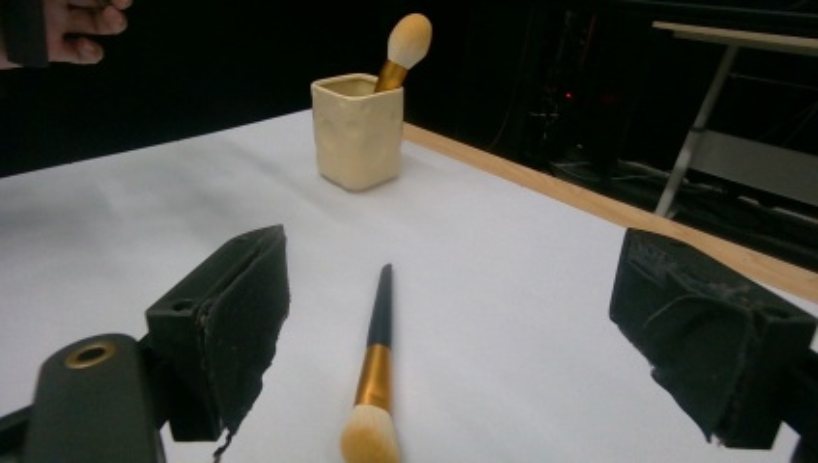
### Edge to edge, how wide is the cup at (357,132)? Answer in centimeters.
My estimate is 9.6 centimeters.

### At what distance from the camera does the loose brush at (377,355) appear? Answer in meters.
Maybe 0.267 meters.

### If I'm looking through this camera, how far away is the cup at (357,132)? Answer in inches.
Approximately 17.0 inches.

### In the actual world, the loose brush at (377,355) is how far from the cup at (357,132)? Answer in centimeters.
The distance is about 24.6 centimeters.

